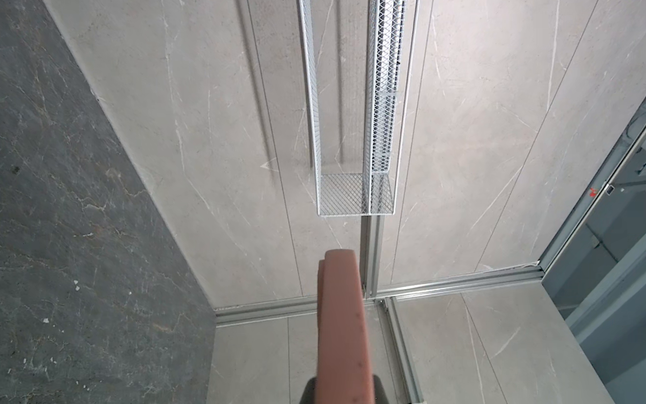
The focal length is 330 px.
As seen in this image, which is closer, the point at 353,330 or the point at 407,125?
the point at 353,330

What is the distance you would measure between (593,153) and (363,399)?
0.85 meters

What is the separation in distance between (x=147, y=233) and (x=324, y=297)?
561 mm

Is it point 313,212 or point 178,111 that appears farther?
point 313,212

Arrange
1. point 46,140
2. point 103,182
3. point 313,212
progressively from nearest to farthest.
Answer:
1. point 46,140
2. point 103,182
3. point 313,212

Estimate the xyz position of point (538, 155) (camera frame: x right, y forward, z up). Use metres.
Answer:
(0.454, 0.665, 0.090)

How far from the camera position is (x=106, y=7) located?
0.43 m

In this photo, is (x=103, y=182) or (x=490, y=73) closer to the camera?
(x=103, y=182)

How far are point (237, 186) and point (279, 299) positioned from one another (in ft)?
1.29

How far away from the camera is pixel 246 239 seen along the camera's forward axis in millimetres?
740

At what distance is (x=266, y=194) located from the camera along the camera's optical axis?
0.66 meters

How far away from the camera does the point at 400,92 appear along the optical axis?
54.4 cm

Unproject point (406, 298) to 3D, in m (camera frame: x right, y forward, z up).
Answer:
(0.245, 0.931, -0.264)

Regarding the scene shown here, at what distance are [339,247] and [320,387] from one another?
0.73m

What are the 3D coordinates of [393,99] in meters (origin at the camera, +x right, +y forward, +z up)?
(0.113, 0.514, 0.149)

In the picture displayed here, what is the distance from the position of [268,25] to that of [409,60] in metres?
0.21

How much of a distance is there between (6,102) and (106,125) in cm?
15.4

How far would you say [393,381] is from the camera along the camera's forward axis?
2.577 feet

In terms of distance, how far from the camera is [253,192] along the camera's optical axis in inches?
25.84

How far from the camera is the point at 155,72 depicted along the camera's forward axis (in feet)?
1.62

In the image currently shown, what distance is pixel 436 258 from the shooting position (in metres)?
0.87

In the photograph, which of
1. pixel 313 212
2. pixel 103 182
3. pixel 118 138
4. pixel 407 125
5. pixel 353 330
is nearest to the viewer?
pixel 353 330

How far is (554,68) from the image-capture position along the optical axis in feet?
1.76
